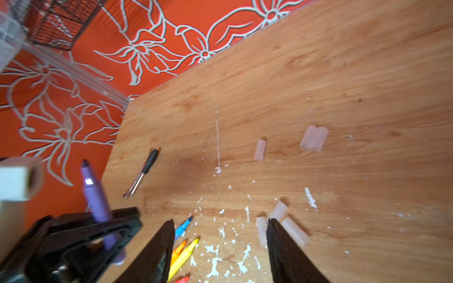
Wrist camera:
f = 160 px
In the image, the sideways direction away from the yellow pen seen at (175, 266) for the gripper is right.
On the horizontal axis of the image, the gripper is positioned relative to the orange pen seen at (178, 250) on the right.
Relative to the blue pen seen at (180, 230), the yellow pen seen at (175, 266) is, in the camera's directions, 2 mm to the left, 50 mm down and 26 mm back.
